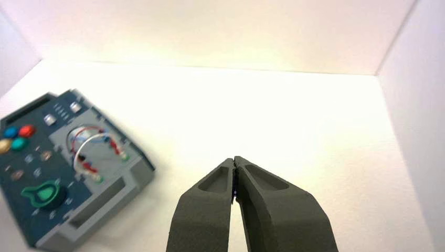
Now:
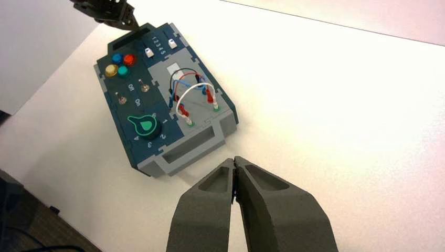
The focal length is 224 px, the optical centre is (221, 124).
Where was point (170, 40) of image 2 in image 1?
[72, 105]
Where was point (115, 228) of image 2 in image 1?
out of view
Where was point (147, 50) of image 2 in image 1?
[47, 118]
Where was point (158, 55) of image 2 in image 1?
[61, 121]
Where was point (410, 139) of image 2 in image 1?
[302, 145]
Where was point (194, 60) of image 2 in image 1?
[99, 118]
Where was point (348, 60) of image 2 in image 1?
[242, 94]
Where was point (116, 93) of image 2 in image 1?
[6, 169]
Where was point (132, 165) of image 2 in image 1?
[30, 245]
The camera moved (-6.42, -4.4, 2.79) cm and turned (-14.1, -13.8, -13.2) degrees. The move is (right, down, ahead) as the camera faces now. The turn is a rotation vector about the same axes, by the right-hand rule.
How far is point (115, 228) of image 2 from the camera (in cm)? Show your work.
In image 1: out of view, so can't triangulate
Depth by eye: about 44.2 cm
